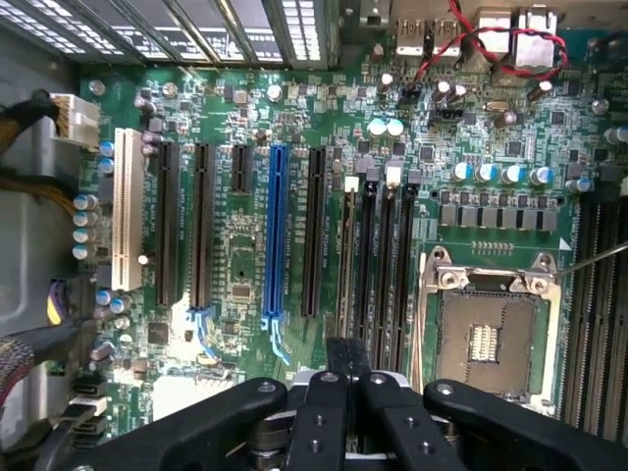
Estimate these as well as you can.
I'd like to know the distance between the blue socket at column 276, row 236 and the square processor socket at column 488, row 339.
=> 0.127 m
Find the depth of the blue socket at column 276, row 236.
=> 0.206 m
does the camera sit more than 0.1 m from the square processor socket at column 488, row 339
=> yes
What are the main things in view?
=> Circuit board, expansion slots, processor socket, wires, black gripper
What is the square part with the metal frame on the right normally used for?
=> It holds a computer's processor and connects it to the board.
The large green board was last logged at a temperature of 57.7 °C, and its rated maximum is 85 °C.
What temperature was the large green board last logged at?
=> The board was last logged at 57.7 °C.
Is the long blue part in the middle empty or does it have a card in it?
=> Empty
